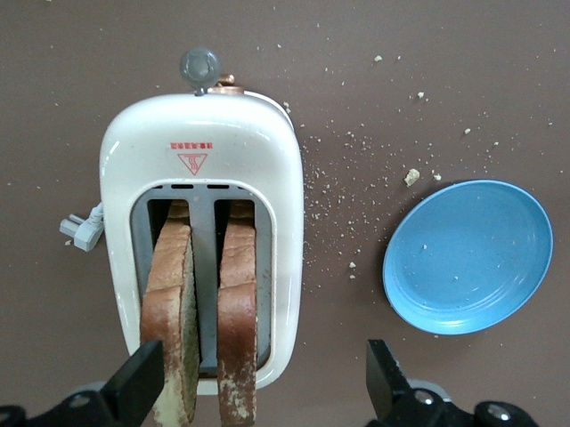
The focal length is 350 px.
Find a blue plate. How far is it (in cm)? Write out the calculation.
Position in the image: (469, 253)
Endpoints: (387, 297), (547, 217)
Apparent size = √((547 - 387)² + (297 - 217)²) = 179 px
Actual size ≈ 19.6 cm
Depth = focal length × actual size / apparent size = 350 × 19.6 / 179 = 38.3 cm
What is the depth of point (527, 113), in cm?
36.5
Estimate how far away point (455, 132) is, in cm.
36.7
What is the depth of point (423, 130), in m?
0.36
